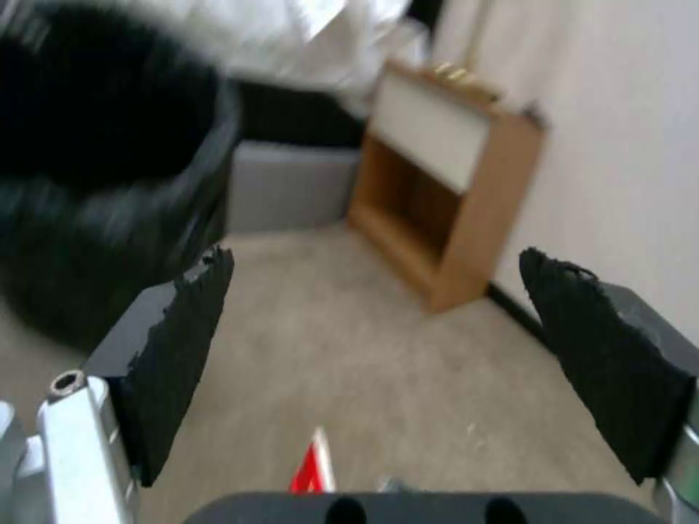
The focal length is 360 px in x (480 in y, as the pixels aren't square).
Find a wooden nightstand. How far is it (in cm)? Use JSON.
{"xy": [448, 166], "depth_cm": 90.0}
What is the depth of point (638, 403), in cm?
8.0
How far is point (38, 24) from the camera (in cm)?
36.1
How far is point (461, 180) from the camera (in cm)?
87.6
